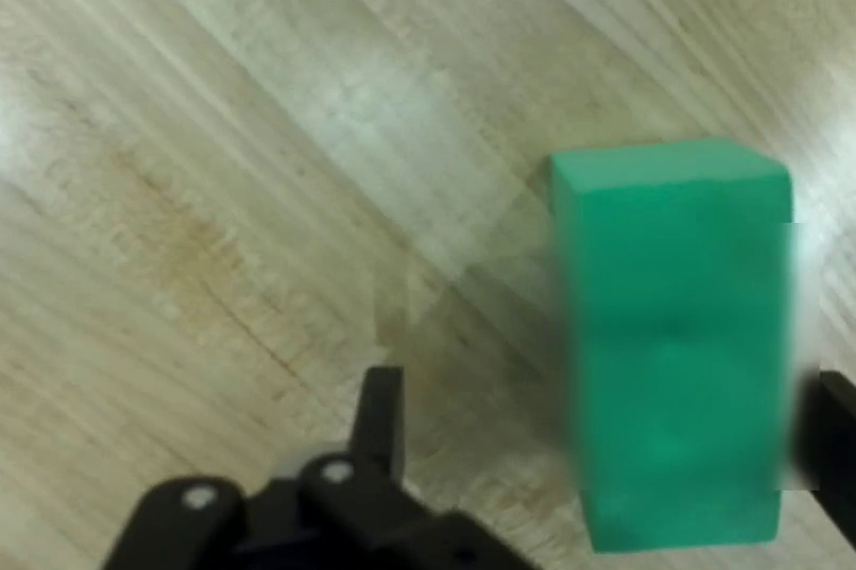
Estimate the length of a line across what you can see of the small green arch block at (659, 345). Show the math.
True size ≈ 4.0 cm
Opposite edges: (570, 351), (790, 337)
Size in the image = √((790 − 570)² + (351 − 337)²) = 220 px
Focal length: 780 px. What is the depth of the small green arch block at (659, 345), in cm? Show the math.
Distance from the camera = focal length × true size ÷ size in the image = 780 × 4.0 ÷ 220 = 14.2 cm
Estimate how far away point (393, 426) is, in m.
0.131
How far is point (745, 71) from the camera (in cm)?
15.9
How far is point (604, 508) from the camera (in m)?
0.155
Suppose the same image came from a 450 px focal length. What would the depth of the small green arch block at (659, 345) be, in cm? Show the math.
Distance from the camera = focal length × true size ÷ size in the image = 450 × 4.0 ÷ 220 = 8.2 cm
